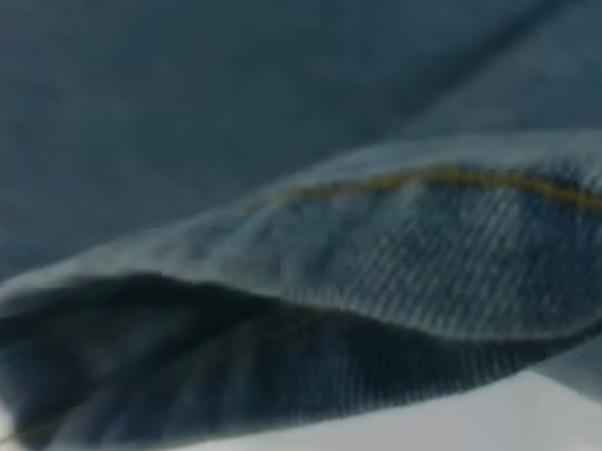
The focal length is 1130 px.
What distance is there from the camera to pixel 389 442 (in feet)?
0.996

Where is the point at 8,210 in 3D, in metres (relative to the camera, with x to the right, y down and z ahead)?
(-0.077, -0.004, 0.312)

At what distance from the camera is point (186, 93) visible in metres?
0.317

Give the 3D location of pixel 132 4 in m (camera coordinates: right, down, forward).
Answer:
(-0.047, -0.062, 0.323)

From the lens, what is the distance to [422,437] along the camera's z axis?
30.3 centimetres

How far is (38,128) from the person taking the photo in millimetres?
317

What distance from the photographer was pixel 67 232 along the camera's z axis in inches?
12.26

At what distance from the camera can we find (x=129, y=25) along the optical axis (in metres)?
0.322

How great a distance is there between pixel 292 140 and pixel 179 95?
0.034 metres

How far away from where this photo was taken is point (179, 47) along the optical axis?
32.0 cm

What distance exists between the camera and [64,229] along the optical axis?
0.312 meters

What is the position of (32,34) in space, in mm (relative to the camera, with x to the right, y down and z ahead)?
(-74, -53, 323)

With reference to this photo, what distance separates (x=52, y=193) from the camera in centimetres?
31.3
